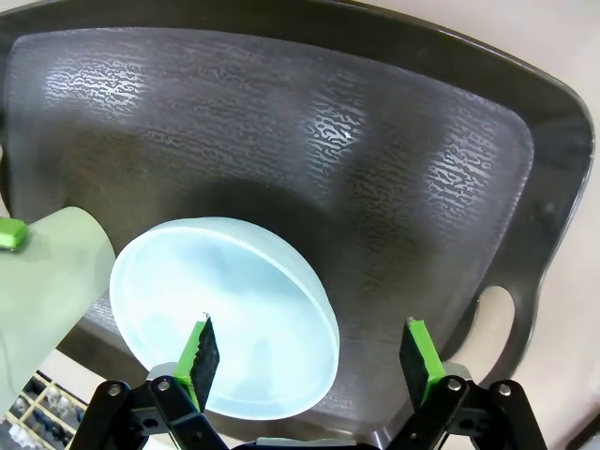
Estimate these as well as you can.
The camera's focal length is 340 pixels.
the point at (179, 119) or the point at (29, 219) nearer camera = the point at (179, 119)
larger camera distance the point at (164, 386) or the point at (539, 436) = the point at (164, 386)
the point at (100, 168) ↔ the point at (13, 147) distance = 4.3 inches
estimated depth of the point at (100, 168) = 7.2 inches
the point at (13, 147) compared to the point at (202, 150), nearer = the point at (202, 150)
